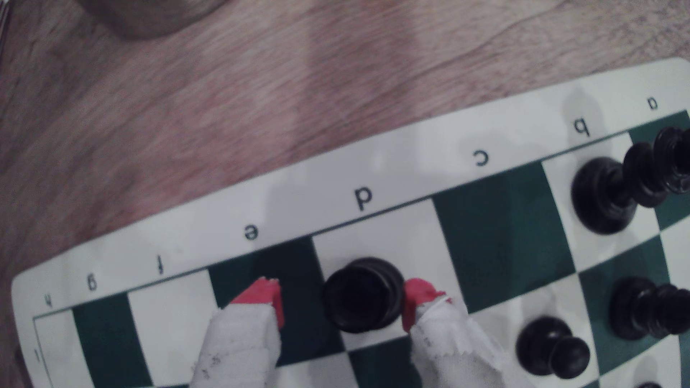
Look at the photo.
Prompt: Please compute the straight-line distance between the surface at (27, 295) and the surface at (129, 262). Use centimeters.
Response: 8

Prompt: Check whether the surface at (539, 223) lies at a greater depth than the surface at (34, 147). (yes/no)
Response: No.

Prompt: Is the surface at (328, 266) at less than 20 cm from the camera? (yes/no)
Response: Yes.

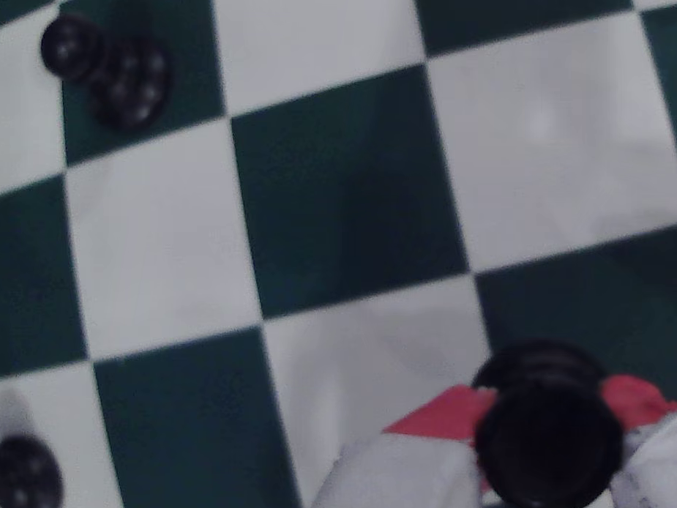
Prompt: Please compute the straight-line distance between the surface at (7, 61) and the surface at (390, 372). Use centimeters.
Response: 11

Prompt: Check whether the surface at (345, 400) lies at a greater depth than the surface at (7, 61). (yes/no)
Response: No.

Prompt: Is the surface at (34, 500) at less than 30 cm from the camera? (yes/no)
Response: Yes.

